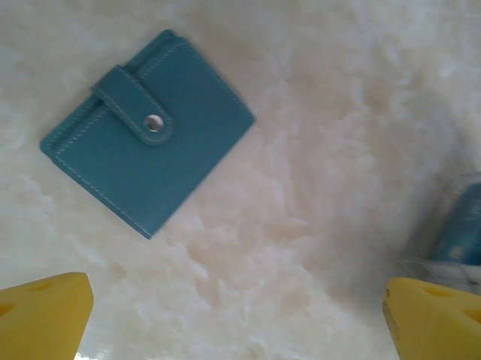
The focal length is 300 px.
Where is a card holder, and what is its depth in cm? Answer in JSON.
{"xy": [161, 119], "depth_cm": 17.0}
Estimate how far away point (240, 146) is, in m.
0.212
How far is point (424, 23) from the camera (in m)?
0.281
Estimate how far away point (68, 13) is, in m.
0.166
